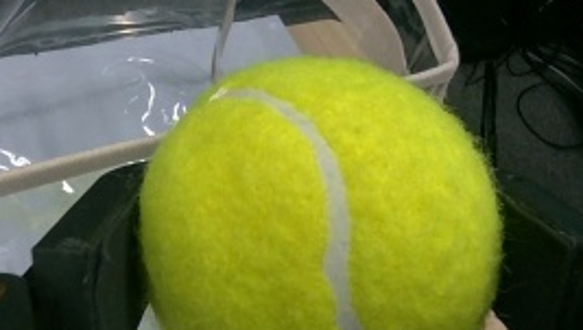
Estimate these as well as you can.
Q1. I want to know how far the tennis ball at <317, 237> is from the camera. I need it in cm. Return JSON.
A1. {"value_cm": 6.4}

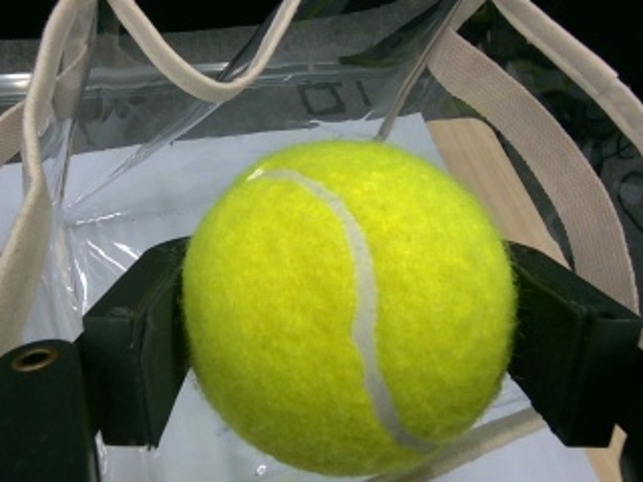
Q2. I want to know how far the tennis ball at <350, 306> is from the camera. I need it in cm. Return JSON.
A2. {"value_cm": 6.5}

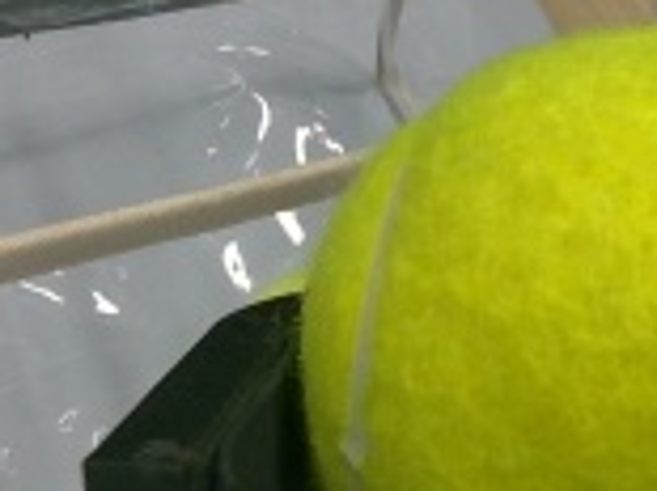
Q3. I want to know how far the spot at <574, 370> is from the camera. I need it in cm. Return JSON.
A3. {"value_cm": 6.4}

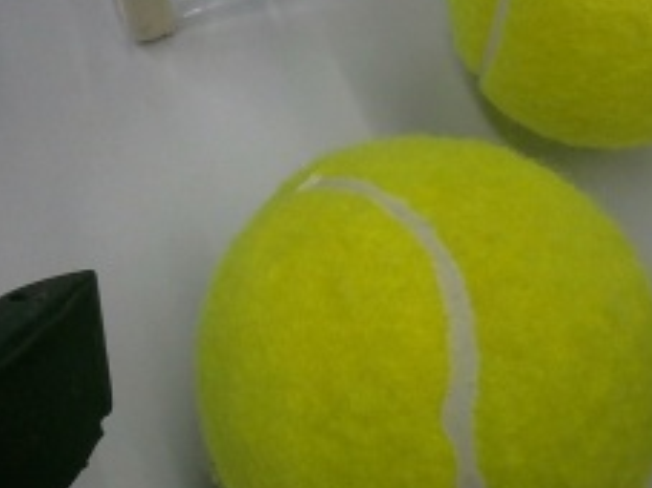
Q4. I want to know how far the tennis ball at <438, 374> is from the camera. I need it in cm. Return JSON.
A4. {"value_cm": 6.3}

